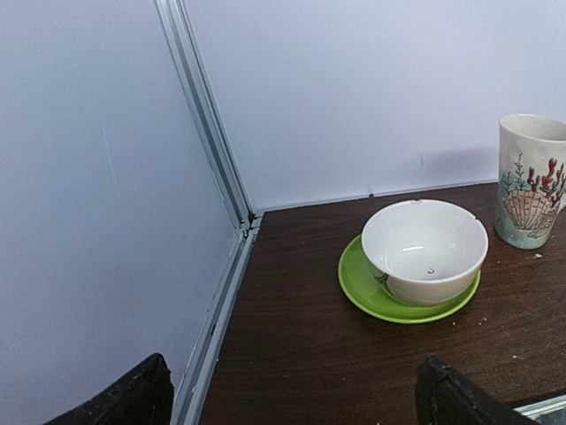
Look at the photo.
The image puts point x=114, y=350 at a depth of 21.0 cm.
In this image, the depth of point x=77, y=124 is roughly 20.2 cm.
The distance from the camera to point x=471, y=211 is 36.4 cm.
